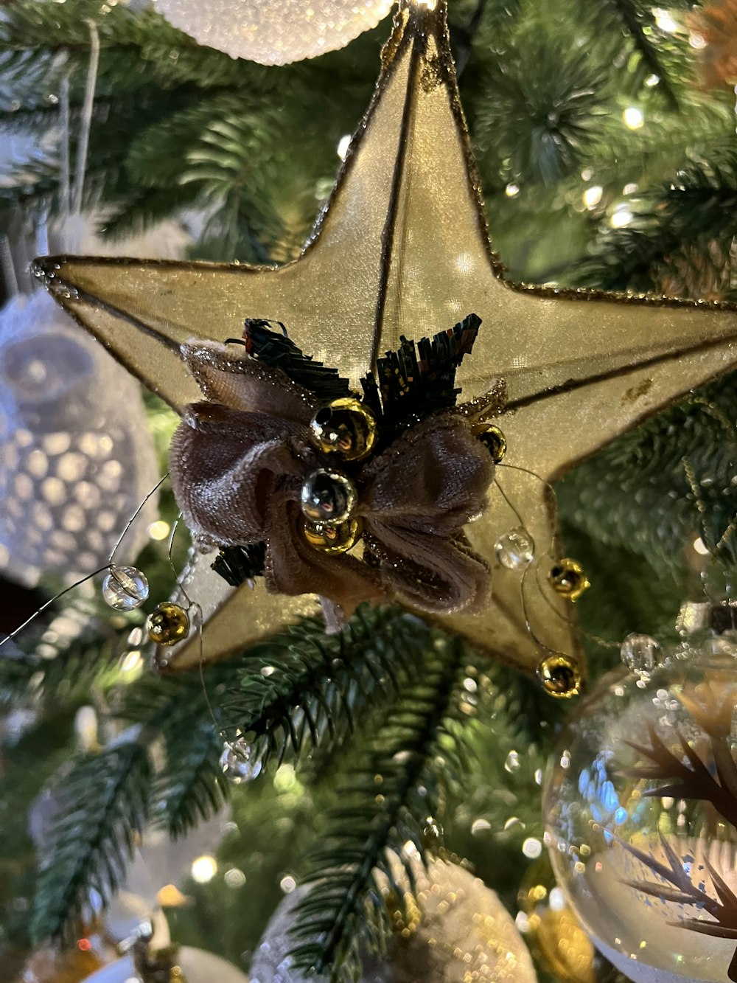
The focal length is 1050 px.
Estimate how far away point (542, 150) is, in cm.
34.0
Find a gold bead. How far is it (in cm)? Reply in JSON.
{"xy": [345, 428], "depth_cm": 23.9}
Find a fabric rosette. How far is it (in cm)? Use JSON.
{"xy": [276, 463], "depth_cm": 25.0}
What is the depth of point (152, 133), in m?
0.34
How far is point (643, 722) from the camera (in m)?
0.29
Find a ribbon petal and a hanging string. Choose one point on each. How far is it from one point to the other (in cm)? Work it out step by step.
Ribbon petal: at (234, 472), depth ≈ 25.3 cm
Hanging string: at (85, 117), depth ≈ 32.3 cm
Gap across the image ≈ 12.4 cm
Depth gap = 32.3 - 25.3 = 7.0 cm
Total distance = √(gap across the image² + depth gap²) = √(12.4² + 7.0²) = 14.2 cm
